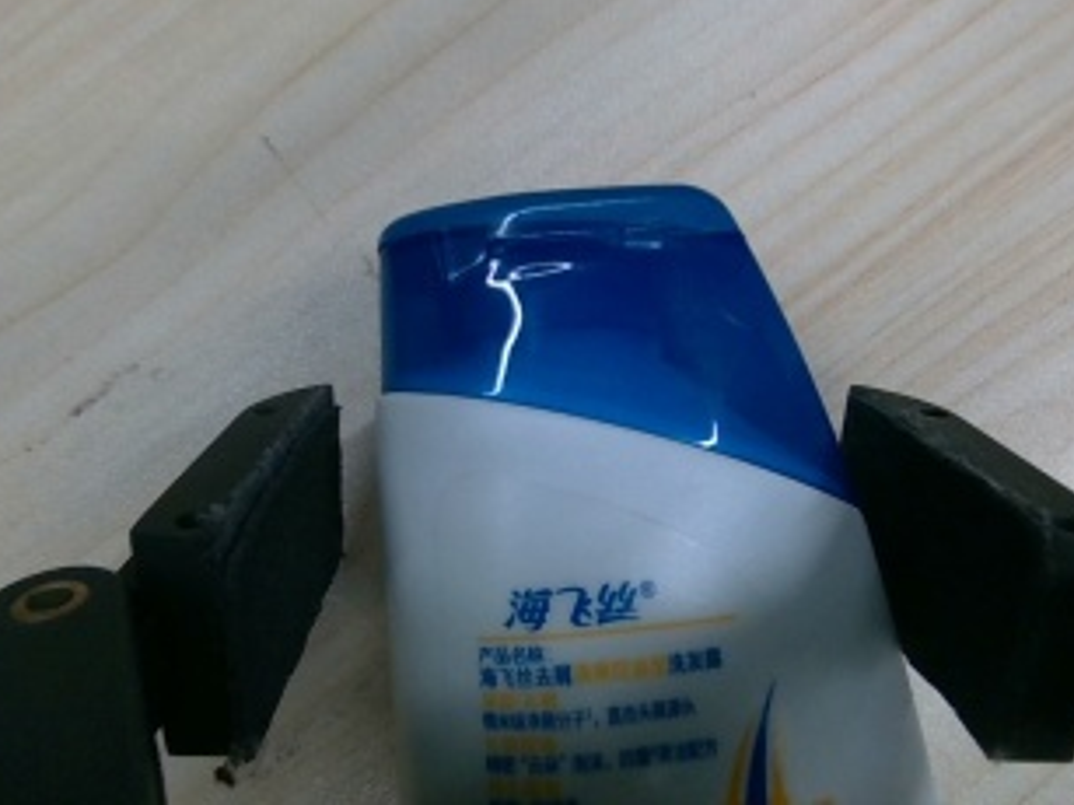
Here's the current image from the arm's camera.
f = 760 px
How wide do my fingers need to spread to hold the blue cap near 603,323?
around 27mm
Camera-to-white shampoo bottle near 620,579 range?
around 76mm
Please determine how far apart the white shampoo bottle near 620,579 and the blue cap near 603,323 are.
around 26mm
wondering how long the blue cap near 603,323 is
around 45mm
